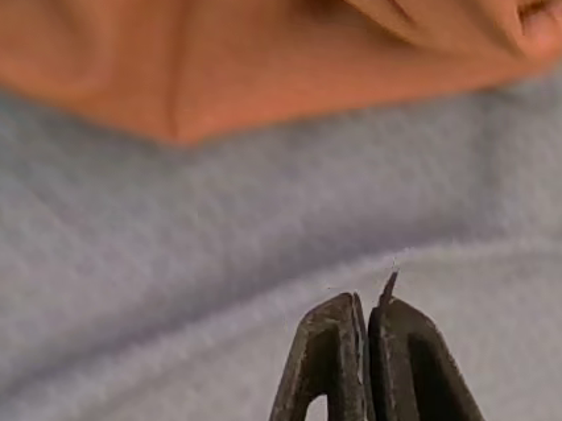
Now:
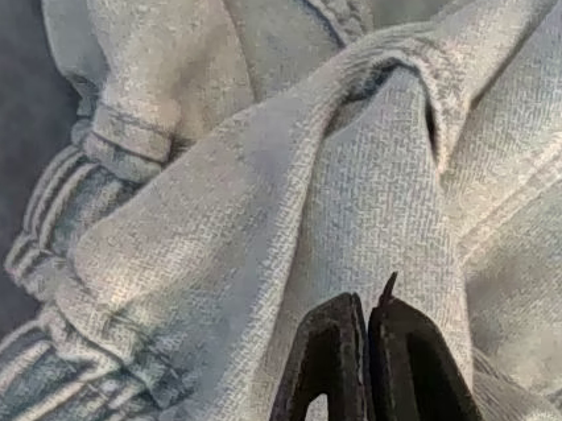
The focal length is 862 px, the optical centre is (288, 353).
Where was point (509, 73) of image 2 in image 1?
out of view
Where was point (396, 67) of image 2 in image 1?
out of view
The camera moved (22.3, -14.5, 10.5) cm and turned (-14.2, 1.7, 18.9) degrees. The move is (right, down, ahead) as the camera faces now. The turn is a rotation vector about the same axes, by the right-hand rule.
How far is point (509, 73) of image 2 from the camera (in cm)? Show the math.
In image 1: out of view, so can't triangulate
Depth by eye: about 17.0 cm
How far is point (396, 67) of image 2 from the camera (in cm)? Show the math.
In image 1: out of view, so can't triangulate
Depth by eye: about 15.7 cm
